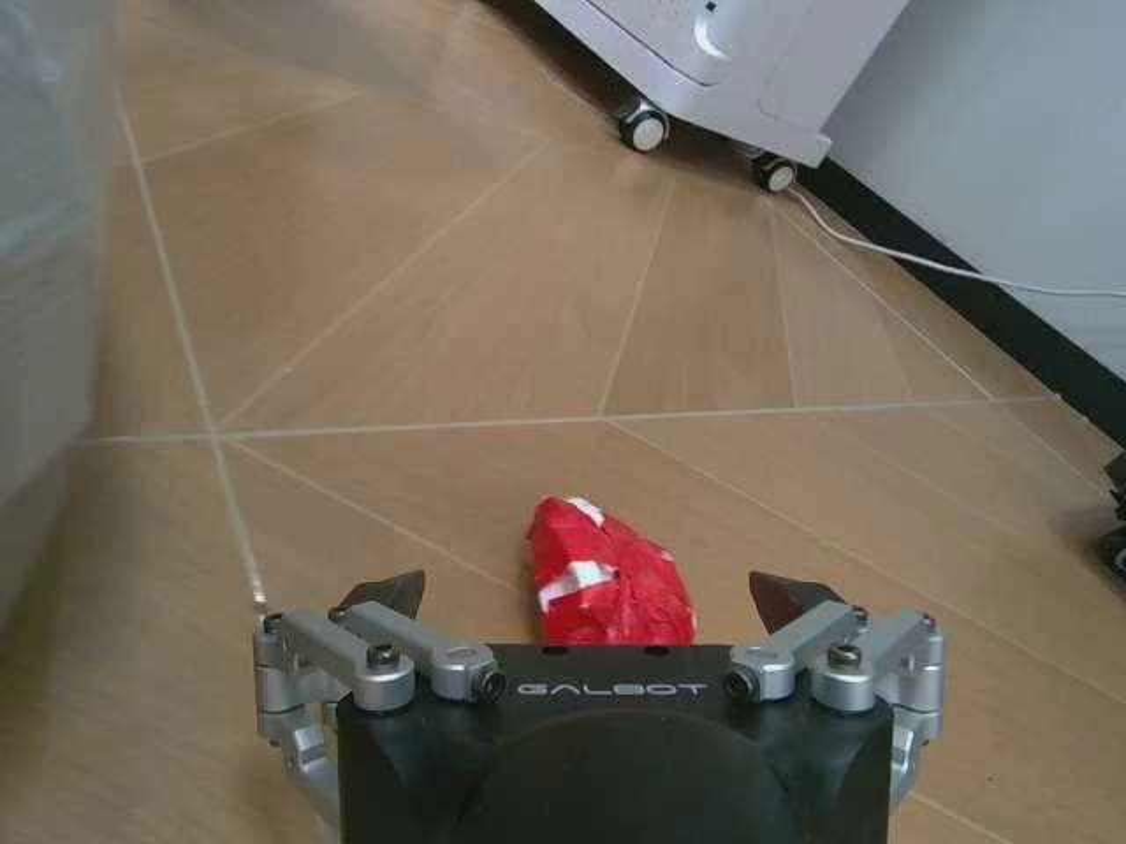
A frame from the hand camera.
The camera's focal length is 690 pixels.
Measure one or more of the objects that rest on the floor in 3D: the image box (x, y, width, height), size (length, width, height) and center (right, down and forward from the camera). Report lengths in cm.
crumpled red wrapper: [528, 498, 169, 147], [6.2, 4.9, 4.2], [1.2, 6.6, 26.9] cm

